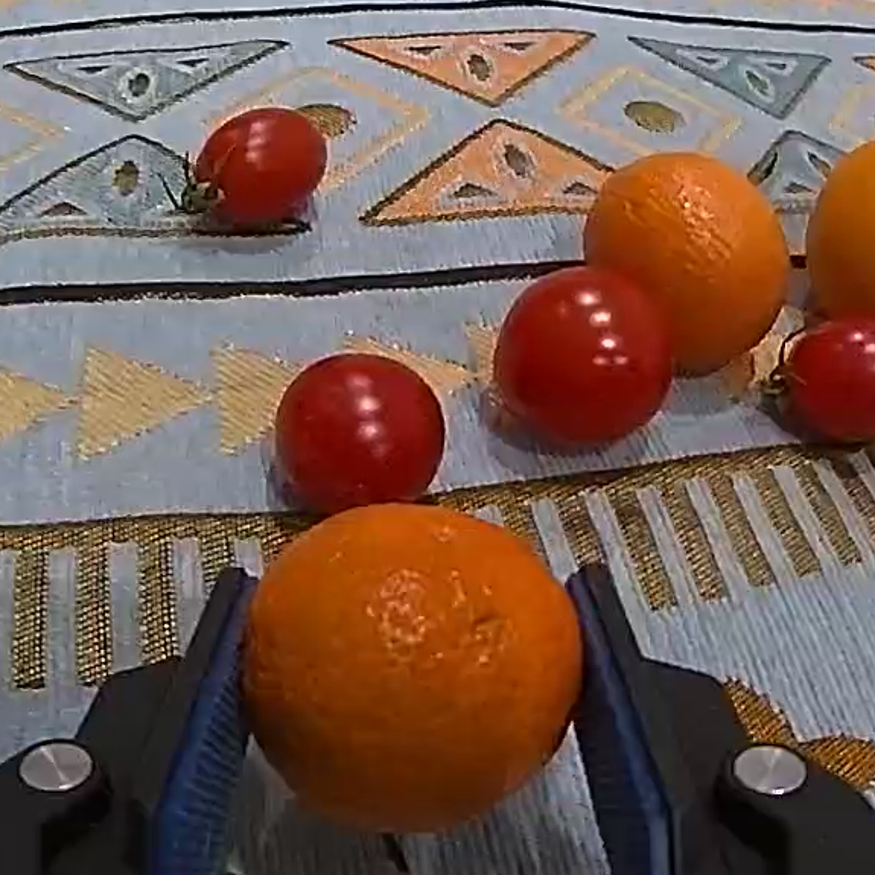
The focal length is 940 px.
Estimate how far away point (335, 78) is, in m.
0.266
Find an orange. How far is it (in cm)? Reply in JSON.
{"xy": [410, 639], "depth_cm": 9.2}
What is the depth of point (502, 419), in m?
0.183
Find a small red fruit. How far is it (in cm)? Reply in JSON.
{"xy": [359, 434], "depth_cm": 14.9}
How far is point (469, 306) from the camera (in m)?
0.206
